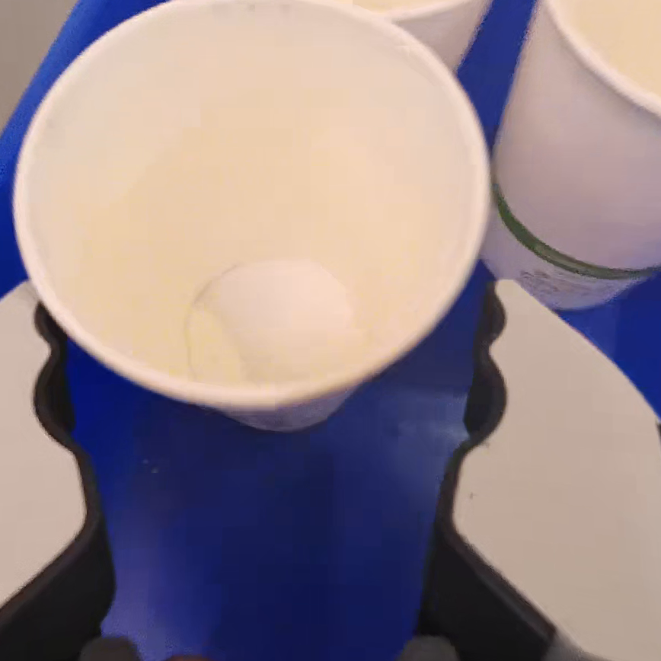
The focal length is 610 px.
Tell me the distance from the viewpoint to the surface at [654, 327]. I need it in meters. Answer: 0.229 m
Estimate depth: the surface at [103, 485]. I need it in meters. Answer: 0.200 m
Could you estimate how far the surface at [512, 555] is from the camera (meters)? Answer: 0.071 m
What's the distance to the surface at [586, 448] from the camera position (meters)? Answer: 0.086 m
